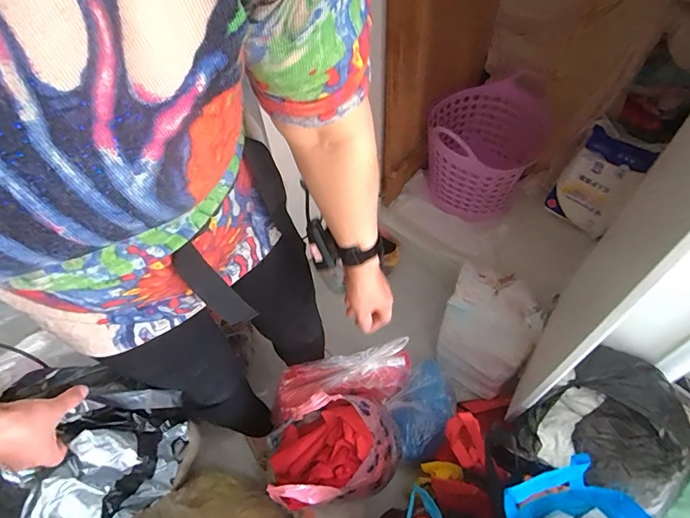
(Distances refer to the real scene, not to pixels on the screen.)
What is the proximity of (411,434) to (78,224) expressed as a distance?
1.011m

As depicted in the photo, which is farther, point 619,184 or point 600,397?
point 619,184

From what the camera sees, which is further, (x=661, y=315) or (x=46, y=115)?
(x=661, y=315)

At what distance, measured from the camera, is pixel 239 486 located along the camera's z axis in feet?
3.483

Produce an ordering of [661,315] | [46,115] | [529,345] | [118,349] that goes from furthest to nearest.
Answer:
1. [529,345]
2. [661,315]
3. [118,349]
4. [46,115]

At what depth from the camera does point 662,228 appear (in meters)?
1.193

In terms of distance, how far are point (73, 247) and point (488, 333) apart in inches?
41.44

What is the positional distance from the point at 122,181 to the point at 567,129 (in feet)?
4.863

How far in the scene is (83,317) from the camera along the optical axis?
0.504 metres

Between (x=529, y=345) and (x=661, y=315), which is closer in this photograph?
(x=661, y=315)

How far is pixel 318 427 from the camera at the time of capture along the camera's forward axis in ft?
3.044

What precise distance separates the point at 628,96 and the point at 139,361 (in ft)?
5.131

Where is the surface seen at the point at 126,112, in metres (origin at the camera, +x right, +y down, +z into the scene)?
(-0.108, -0.073, 0.208)

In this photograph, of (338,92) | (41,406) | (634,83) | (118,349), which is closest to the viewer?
(338,92)

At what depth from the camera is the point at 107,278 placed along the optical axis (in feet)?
1.232

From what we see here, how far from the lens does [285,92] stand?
0.291 metres

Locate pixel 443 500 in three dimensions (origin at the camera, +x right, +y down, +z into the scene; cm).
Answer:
(22.1, 53.2, 92.1)

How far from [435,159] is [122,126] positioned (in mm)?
1208

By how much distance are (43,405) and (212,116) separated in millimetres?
443

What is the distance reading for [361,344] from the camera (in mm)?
1398

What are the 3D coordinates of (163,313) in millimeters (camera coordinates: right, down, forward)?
(-229, 68, 541)

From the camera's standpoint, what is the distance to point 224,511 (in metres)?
0.980

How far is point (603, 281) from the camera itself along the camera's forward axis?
1.438m
